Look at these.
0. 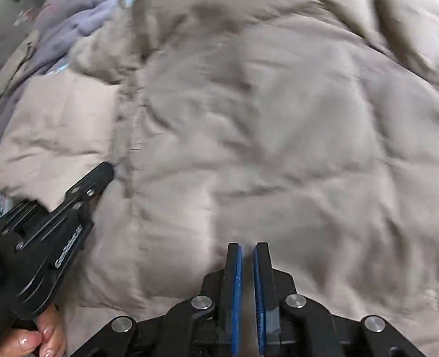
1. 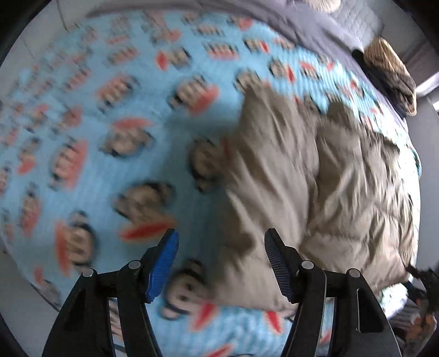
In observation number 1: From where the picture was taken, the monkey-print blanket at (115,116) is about 8.6 inches away.
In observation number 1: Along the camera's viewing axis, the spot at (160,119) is 9.0 inches out.
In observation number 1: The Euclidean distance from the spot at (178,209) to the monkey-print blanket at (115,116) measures 7.4 inches.
